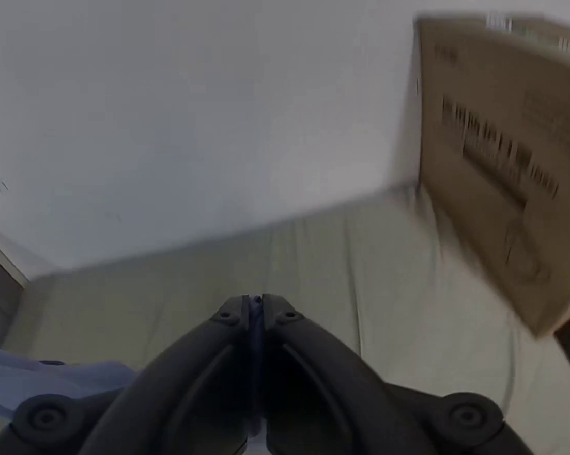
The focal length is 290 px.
farther item, the spot at <90, 137> vs the spot at <73, 45>: spot at <90, 137>
the spot at <246, 52> depth (from camera) (cm): 54.1
foreground pick, the spot at <387, 253> vs the spot at <130, 88>: spot at <130, 88>
depth to the spot at <18, 249> (cm): 76.9
viewer distance to the spot at <339, 62> (cm): 59.4
the spot at <246, 52>–the spot at <18, 249> distance (cm): 102.9
